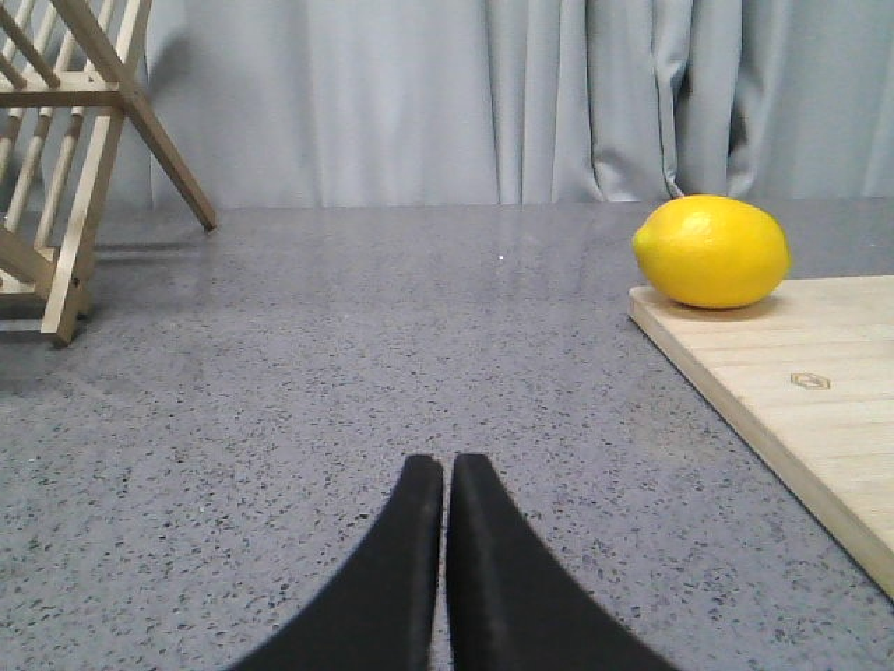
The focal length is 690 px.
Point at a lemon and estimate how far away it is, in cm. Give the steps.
Pixel: (708, 250)
Endpoints: (711, 196), (711, 306)
Span in pixels = 306 - 196 = 110 px
Physical span ~ 6.1 cm
Depth = focal length * physical span / span in pixels = 690 * 6.1 / 110 = 38.3 cm
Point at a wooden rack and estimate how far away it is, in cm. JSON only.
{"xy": [91, 70], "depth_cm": 49.6}
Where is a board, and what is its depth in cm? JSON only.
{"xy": [792, 366], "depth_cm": 33.5}
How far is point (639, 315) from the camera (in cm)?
42.3
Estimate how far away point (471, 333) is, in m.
0.424
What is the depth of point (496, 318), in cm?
44.8
